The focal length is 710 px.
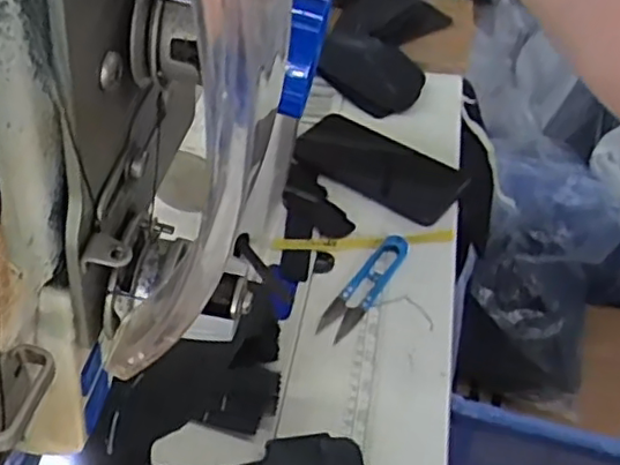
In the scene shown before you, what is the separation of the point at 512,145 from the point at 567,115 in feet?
0.403

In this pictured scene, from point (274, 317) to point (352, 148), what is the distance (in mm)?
218

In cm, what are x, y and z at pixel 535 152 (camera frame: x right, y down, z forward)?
(29.1, -10.3, 90.9)

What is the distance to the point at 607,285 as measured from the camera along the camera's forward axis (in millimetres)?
986

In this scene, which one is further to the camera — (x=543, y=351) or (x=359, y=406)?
(x=543, y=351)

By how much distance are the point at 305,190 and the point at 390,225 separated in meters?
0.082

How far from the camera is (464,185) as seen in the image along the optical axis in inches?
25.13

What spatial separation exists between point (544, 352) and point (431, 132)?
35.0 centimetres

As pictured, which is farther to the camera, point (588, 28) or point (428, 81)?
point (428, 81)

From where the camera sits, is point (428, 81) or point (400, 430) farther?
point (428, 81)

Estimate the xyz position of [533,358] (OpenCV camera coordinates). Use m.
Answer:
(0.275, 0.155, 0.864)

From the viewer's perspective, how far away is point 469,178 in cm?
65.0

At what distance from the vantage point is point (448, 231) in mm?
598

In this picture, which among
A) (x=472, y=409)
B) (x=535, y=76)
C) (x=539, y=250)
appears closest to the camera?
(x=472, y=409)

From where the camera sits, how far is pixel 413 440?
480 mm

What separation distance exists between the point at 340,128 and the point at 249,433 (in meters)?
0.336

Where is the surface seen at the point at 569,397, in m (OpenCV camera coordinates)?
(0.323, 0.205, 0.873)

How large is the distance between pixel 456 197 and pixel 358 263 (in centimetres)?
11.6

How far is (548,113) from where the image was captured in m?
1.025

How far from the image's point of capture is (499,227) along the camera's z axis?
0.885 metres

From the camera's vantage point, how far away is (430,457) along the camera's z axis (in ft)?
1.565

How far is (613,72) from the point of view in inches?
17.01

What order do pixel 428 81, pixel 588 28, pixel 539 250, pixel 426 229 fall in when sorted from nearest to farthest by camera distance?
pixel 588 28
pixel 426 229
pixel 428 81
pixel 539 250
